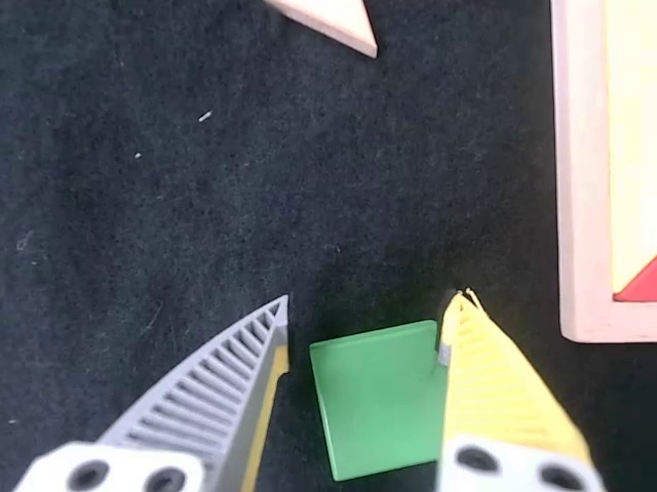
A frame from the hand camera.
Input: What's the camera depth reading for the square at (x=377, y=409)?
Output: 12.0cm.
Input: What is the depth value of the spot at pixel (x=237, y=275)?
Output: 13.1cm.
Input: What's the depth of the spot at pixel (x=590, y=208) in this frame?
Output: 12.4cm.
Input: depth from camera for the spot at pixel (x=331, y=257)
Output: 13.0cm.
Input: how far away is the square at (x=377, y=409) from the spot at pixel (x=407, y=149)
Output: 7.0cm.
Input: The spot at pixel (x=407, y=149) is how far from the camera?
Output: 12.8cm.
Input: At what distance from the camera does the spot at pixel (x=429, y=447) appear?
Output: 11.9cm.
